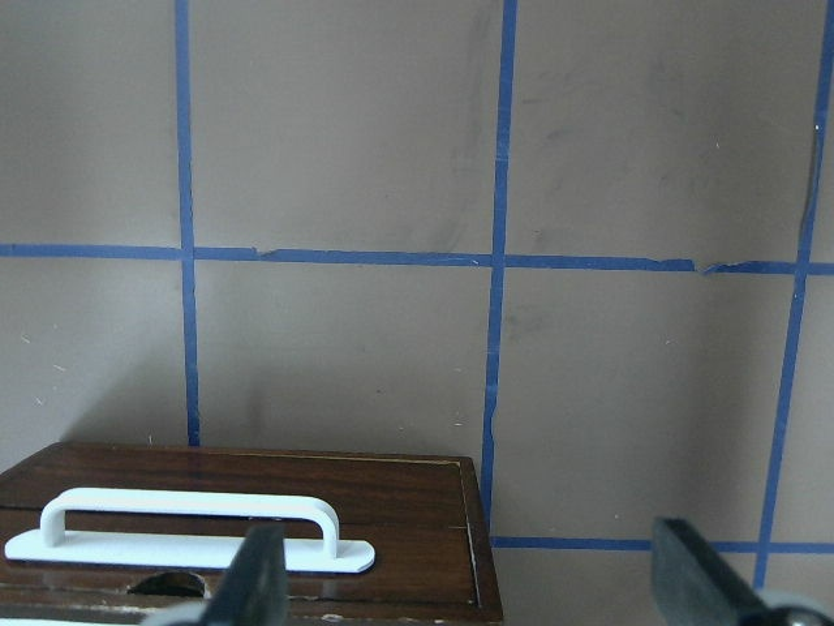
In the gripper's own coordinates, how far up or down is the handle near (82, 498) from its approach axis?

Down 0.062 meters.

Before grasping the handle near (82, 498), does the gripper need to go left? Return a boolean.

True

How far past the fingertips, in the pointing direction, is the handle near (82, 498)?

0.175 meters.

